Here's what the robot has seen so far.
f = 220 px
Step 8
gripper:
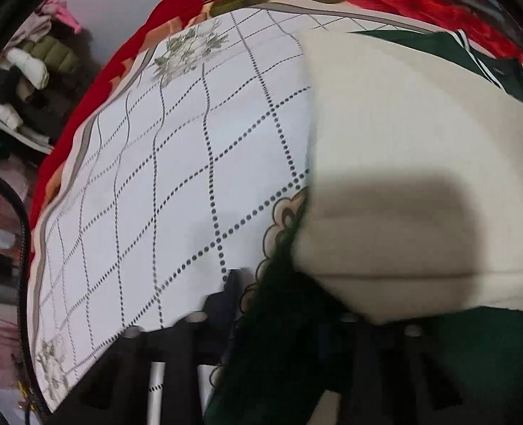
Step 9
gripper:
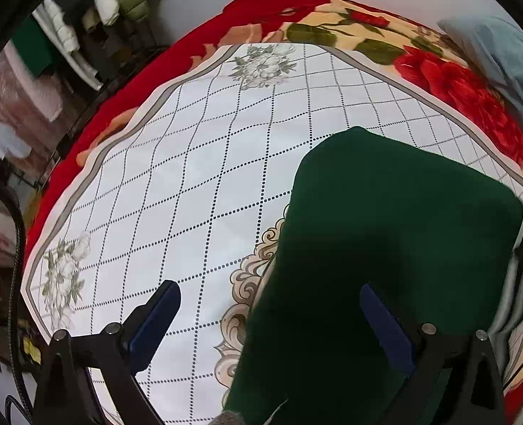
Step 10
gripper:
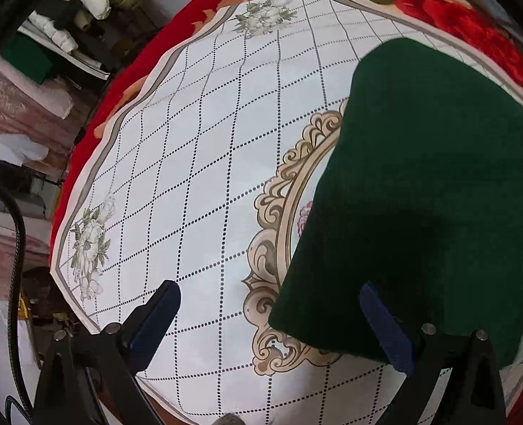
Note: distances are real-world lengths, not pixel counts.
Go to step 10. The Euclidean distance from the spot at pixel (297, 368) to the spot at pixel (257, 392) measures 0.053 metres.
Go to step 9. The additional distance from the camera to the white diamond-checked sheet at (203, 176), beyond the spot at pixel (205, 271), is 0.044 metres.
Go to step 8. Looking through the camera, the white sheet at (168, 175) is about 0.168 metres away.
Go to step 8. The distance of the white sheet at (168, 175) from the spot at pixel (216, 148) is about 0.047 metres.
